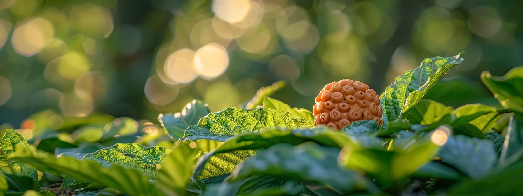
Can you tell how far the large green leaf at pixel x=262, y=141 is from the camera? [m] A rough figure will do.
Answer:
Roughly 0.14 metres from the viewpoint.
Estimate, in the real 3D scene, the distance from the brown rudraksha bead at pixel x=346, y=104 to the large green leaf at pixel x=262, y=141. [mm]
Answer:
About 42 millimetres, straight-line.
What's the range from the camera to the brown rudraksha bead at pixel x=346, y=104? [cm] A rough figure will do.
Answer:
Maybe 17 centimetres.
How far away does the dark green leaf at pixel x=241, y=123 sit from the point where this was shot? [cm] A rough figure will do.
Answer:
16 centimetres.
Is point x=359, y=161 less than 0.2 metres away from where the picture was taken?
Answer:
Yes
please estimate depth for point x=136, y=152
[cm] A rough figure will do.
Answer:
Roughly 16 centimetres from the viewpoint.
